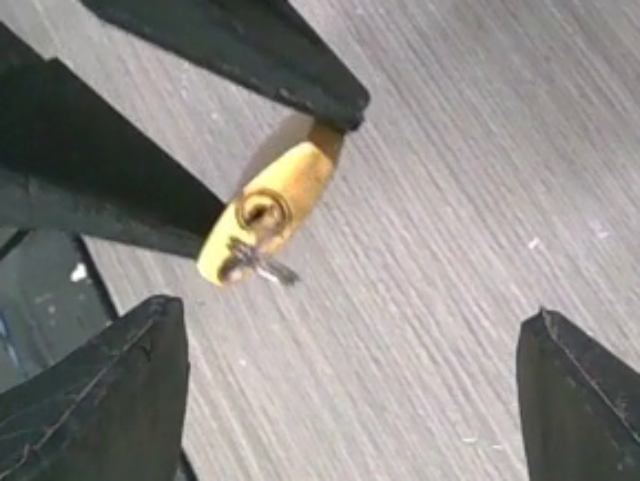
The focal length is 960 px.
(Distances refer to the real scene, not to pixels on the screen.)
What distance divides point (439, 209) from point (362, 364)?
65 millimetres

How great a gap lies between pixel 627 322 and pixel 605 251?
2.3 cm

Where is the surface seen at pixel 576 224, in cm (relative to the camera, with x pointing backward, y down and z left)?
(-30.5, -0.5, -8.3)

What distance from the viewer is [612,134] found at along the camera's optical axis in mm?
298

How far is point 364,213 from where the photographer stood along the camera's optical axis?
35.0 centimetres

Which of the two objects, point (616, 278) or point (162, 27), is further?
point (616, 278)

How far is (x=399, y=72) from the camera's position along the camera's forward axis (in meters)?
0.34

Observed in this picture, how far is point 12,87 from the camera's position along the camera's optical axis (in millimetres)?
193

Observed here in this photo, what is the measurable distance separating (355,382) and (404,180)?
7.6 centimetres

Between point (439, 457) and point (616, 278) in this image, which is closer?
point (616, 278)

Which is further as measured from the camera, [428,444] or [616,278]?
[428,444]

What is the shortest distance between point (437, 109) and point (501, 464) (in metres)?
0.12

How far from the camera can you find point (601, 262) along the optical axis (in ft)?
0.98

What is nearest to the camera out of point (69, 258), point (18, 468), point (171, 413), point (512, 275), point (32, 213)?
point (18, 468)

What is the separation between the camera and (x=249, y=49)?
0.17 metres

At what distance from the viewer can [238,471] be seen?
38.5cm

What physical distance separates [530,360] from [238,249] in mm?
67

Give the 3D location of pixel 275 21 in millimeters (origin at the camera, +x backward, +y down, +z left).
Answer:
(-186, -43, 8)

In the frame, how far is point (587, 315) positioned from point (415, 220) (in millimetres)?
70

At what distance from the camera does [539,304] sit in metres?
0.31

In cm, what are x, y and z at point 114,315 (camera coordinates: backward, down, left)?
(-42.6, 3.3, 8.9)

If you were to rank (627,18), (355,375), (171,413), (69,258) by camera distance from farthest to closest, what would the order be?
(69,258)
(355,375)
(627,18)
(171,413)

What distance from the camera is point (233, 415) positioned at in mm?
385
